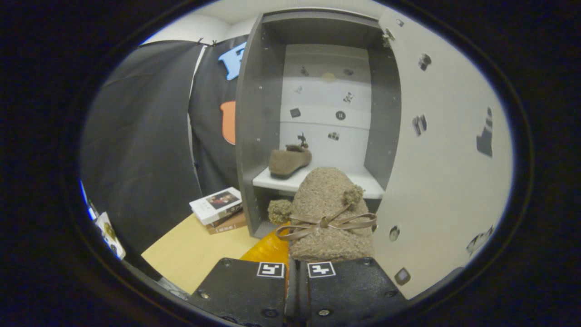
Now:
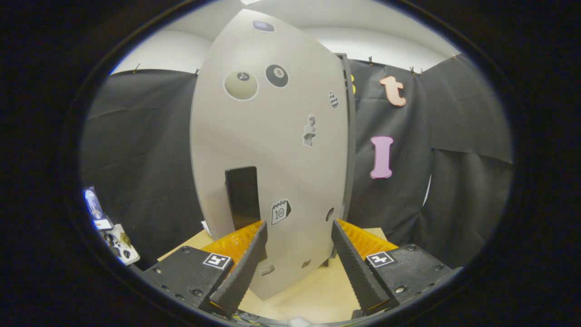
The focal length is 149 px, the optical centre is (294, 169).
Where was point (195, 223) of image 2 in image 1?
[181, 206]
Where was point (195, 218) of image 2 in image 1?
[182, 198]
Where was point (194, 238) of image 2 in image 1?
[182, 226]
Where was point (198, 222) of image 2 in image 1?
[185, 204]
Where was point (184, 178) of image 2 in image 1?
[172, 151]
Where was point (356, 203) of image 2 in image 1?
hidden
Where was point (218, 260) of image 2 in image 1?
on the gripper
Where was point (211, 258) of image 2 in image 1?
on the gripper
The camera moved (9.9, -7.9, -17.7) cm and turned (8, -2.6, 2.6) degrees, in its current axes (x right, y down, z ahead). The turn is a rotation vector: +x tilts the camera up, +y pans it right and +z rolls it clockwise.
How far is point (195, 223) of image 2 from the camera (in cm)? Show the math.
Match in image 1: (181, 206)
Lens distortion: too large to triangulate
Estimated depth ~ 98.5 cm
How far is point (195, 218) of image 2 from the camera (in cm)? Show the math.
Match in image 1: (182, 198)
Lens distortion: too large to triangulate
Estimated depth ~ 99.7 cm
